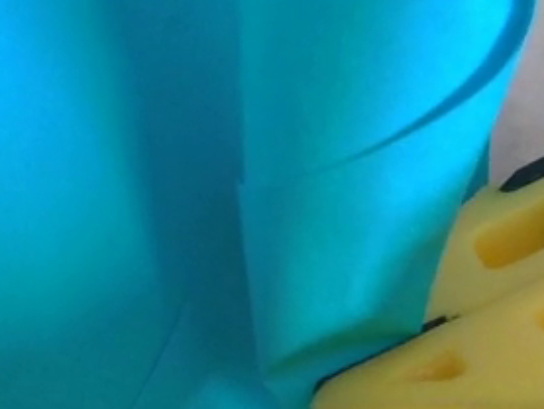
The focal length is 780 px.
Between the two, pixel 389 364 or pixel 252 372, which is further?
pixel 252 372

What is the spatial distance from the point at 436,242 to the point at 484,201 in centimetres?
2.2

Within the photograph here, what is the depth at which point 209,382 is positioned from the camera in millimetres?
91

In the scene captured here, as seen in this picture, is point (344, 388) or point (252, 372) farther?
point (252, 372)

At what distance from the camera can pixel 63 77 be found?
73 millimetres

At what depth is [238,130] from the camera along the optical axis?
89mm

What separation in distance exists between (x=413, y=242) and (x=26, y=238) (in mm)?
37

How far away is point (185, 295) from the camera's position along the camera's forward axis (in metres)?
0.087

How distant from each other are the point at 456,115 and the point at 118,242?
36 mm

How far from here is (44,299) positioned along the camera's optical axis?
0.075 m

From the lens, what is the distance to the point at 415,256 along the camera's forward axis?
0.241 feet

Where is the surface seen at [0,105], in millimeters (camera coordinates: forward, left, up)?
(69, 25, 9)

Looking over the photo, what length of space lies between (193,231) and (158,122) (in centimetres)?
1.3

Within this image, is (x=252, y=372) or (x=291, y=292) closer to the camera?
(x=291, y=292)

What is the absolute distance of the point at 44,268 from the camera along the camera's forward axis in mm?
75

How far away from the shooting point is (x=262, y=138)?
69mm

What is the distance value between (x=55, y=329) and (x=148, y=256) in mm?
13

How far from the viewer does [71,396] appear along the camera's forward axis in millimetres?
78

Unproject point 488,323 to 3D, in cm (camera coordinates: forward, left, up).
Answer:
(7.2, -2.0, -1.1)

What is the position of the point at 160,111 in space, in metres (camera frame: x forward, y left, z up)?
(0.082, 0.012, 0.010)

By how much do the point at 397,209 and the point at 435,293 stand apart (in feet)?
0.049
